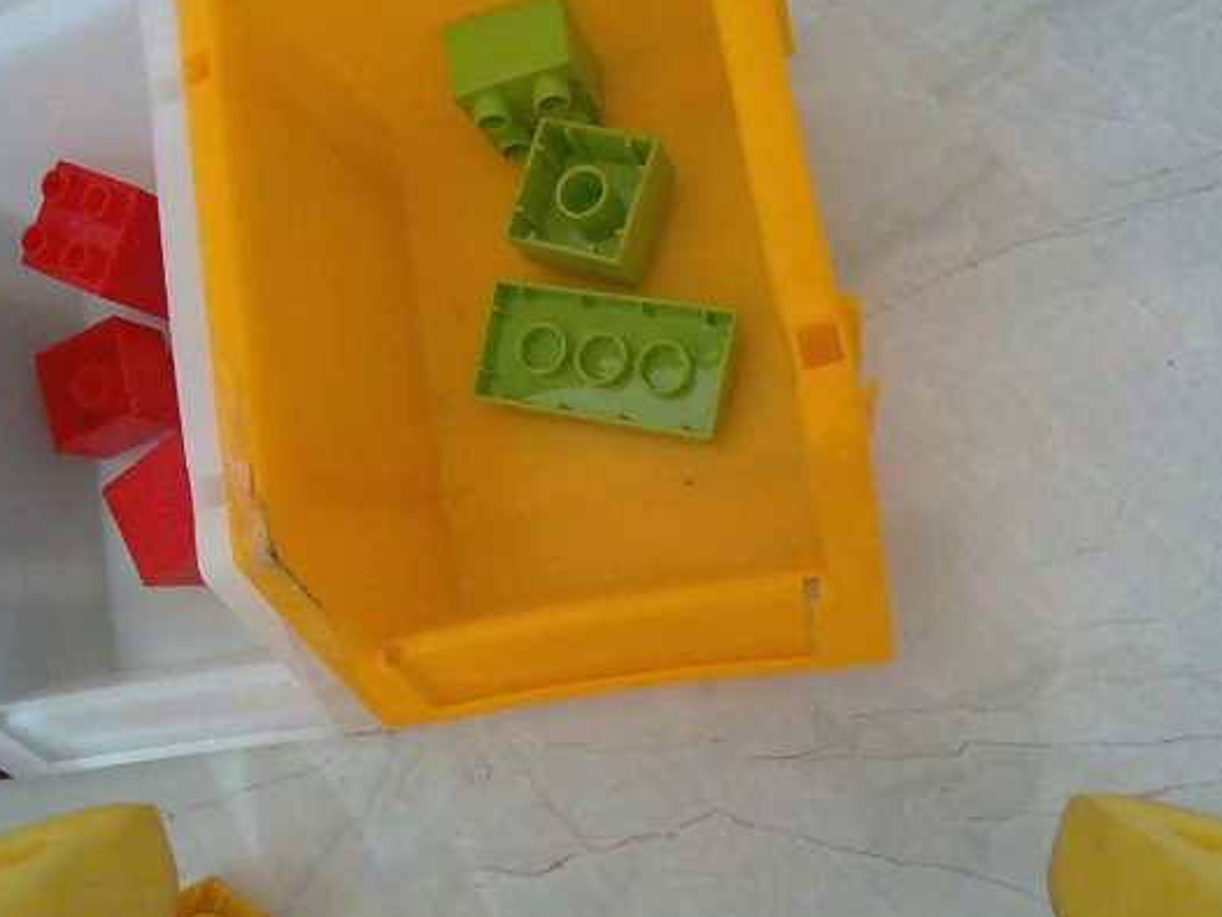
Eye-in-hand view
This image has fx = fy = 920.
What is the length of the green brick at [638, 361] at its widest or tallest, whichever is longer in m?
0.064 m

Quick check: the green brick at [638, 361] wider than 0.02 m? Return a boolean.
True

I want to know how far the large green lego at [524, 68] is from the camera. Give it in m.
0.218 m

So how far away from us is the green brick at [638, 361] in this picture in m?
0.223 m

